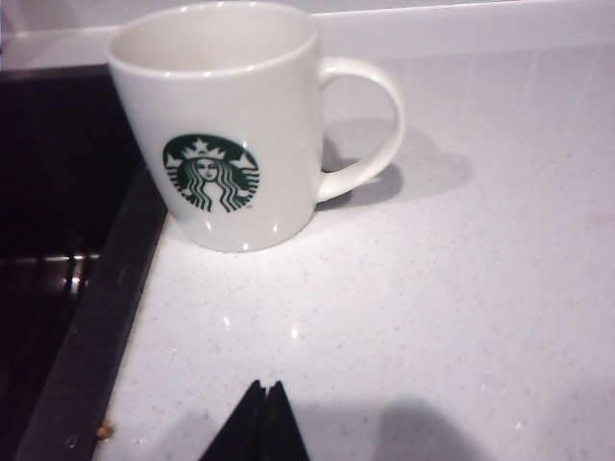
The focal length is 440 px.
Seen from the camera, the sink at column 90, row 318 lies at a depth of 178 mm.
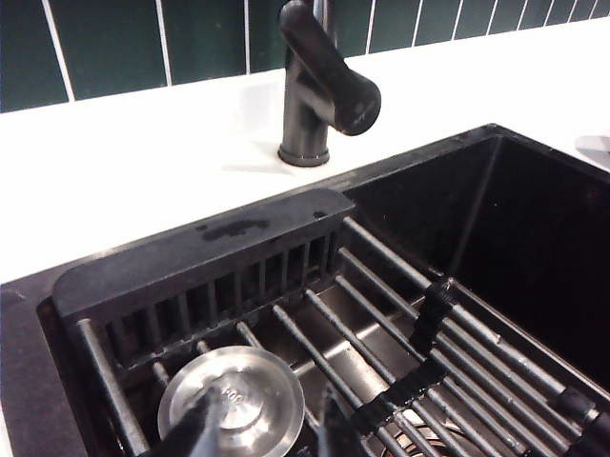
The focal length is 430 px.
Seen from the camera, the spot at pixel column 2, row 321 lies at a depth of 229 mm.
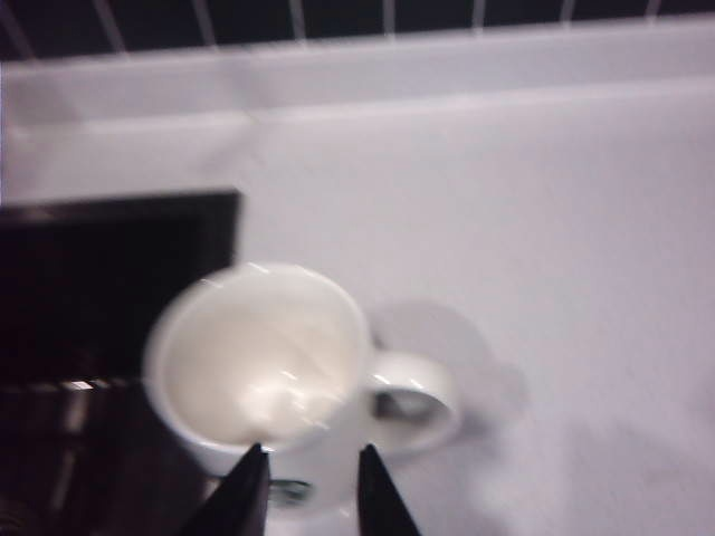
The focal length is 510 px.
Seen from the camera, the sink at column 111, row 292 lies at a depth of 431 mm.
